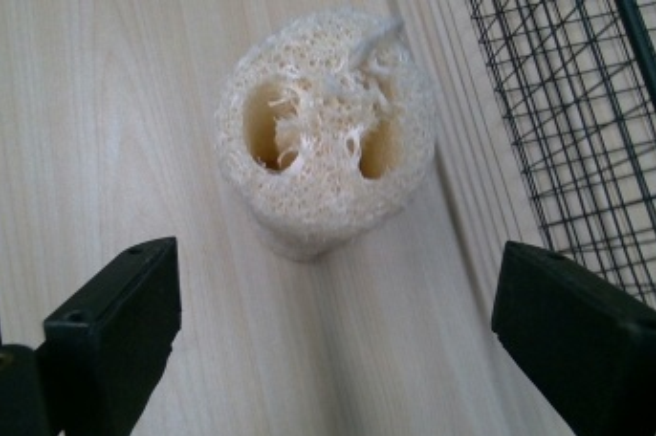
Prompt: Do you know how wide the loofah is?
A) 6 cm B) 13 cm
Response: A

Prompt: How far off is the basket from whoever took this picture?
A) 19 cm B) 38 cm
Response: A

Prompt: What's the range from the camera to the loofah?
A) 12 cm B) 6 cm
Response: A

